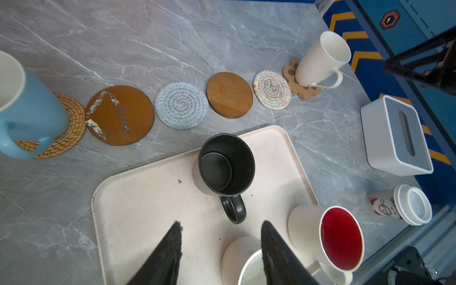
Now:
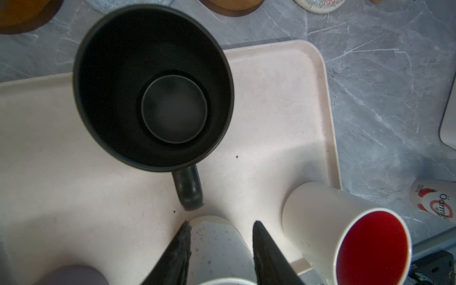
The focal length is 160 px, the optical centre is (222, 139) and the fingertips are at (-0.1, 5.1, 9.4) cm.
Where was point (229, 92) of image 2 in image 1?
[251, 160]
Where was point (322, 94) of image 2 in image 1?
[291, 150]
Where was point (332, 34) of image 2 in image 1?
[287, 118]
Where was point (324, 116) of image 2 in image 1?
[296, 163]
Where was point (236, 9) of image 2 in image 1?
[237, 116]
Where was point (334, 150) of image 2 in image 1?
[308, 182]
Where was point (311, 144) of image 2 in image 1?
[293, 180]
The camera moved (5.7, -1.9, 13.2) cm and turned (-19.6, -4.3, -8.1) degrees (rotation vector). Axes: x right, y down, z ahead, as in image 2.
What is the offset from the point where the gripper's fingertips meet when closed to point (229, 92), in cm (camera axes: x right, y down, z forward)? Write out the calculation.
In image 1: (251, 160)
Lens distortion: small
With the camera's turn undone = (251, 160) rotated by (19.6, 4.3, 8.1) degrees = (265, 110)
Shift in x = 265 - 229 = 36 px
Pixels from centre = 265 - 222 = 43 px
Depth = (focal length * move right - pixels from centre * move ahead) / shift = (160 * 5.7 - 43 * 13.2) / 36 = (912 - 567.6) / 36 = 344.4 / 36 = 9.6 cm
Right of the camera = (x - centre x) * depth / focal length = (229 - 222) * 9.6 / 160 = 0.4 cm
Down from the camera = (y - centre y) * depth / focal length = (92 - 139) * 9.6 / 160 = -2.8 cm
Offset = (right, down, depth) - fingertips = (0.4, -2.8, 9.6) - (-0.1, 5.1, 9.4) = (0.5, -7.9, 0.2) cm
Would closing now pinch that exact spot? no
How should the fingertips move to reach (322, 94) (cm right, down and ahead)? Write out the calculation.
In image 1: (291, 150)
Lens distortion: small, but non-square pixels can throw off triangulation
Estimated depth: about 20.7 cm
Right of the camera: about 13.0 cm
Down from the camera: about -5.5 cm
Offset = (right, down, depth) - fingertips = (13.0, -5.5, 20.7) - (-0.1, 5.1, 9.4) = (13.1, -10.6, 11.3) cm
Would closing now pinch that exact spot? no
